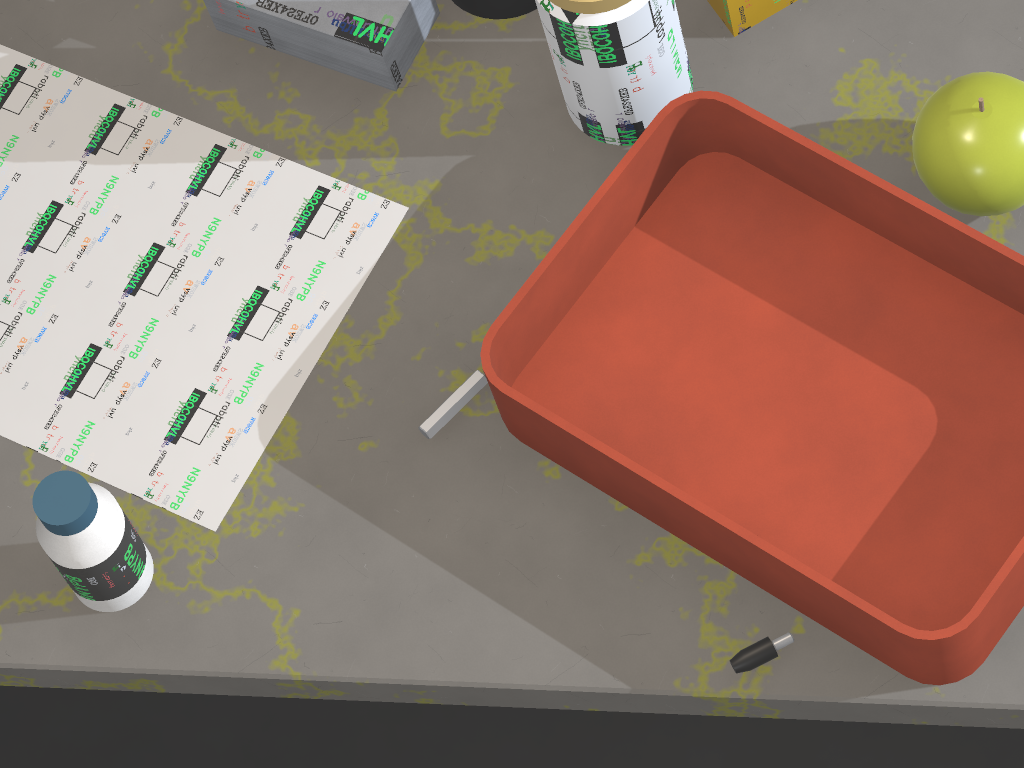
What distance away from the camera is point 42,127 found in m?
1.932

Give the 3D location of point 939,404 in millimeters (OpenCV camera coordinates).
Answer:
(218, 10, 1759)

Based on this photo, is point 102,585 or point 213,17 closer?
point 102,585

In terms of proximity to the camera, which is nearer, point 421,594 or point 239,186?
point 421,594

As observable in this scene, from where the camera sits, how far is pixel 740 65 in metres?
1.873

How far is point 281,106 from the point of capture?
6.271 feet

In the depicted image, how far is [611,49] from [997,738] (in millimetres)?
983

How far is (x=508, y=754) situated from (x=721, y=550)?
958mm

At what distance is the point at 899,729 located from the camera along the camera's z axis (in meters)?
2.610

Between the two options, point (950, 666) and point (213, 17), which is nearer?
point (950, 666)

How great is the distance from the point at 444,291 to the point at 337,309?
0.192 feet

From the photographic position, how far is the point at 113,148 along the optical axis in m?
1.918

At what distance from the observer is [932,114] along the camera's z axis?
176.9cm

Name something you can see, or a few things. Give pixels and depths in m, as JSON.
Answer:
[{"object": "bin", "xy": [788, 380], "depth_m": 1.780}, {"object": "bottle", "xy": [91, 542], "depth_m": 1.727}]

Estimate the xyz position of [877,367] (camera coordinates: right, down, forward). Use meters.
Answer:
(0.188, -0.008, 1.775)

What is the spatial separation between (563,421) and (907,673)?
21.1 centimetres

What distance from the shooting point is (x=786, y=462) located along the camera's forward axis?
1.759m

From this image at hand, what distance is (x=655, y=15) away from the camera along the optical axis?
1767mm
